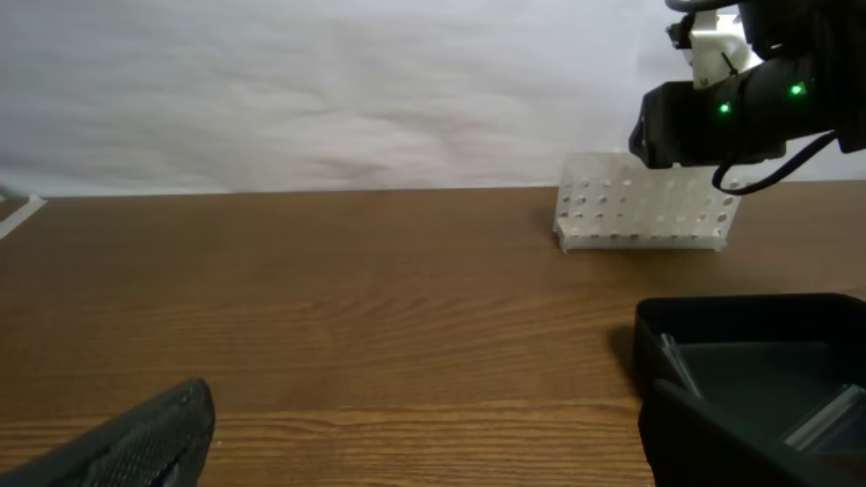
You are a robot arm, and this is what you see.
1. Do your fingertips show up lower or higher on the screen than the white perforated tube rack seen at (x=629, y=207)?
lower
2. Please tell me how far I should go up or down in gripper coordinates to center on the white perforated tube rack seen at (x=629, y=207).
down: 0.096 meters
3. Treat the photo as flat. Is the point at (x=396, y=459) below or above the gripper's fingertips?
below
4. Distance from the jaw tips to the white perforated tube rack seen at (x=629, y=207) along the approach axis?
0.368 meters
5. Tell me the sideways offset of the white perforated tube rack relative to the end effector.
right: 0.207 meters
